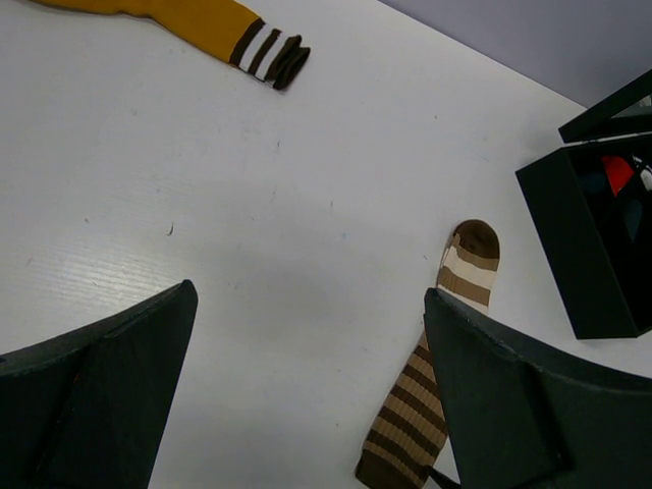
- How far ahead of the fingertips, along the approach axis, is the sock at (405, 438)? Tell me briefly.
- Roughly 25 mm ahead of the tips.
- how far to the striped cuff at (272, 56) from the fingertips
Tell me briefly.
- Roughly 379 mm.
- Operator question: is the sock at (405, 438) to the gripper's left in this view?
- No.
